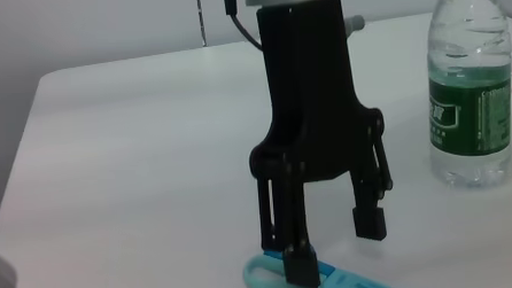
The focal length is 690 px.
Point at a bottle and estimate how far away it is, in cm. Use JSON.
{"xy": [470, 44], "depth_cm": 48.4}
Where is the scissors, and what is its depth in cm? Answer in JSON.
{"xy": [339, 283], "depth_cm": 41.2}
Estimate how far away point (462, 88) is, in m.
0.492
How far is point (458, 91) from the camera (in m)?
0.493
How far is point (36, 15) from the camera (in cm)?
86.0
